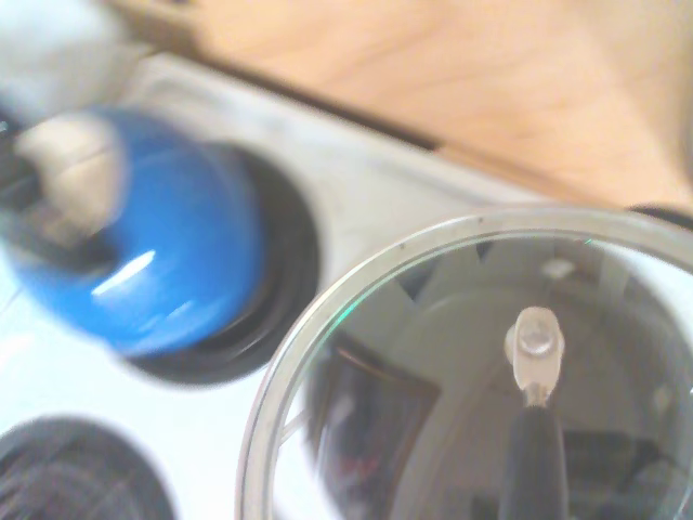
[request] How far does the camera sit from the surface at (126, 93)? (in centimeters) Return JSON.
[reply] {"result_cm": 49.0}
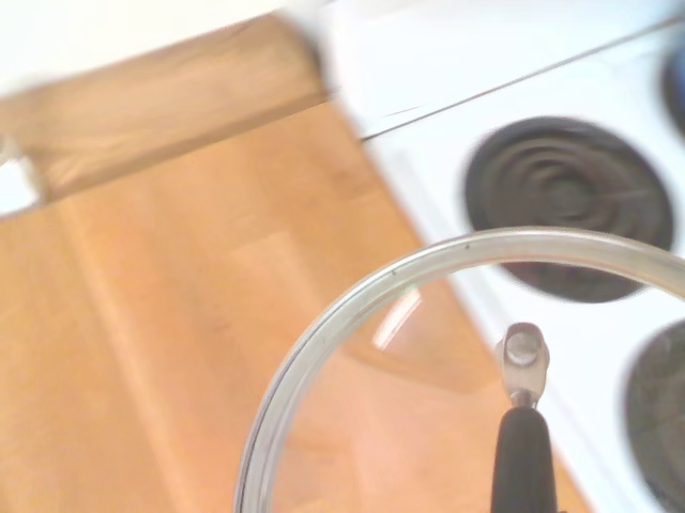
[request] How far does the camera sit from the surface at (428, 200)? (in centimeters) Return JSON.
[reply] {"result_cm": 55.6}
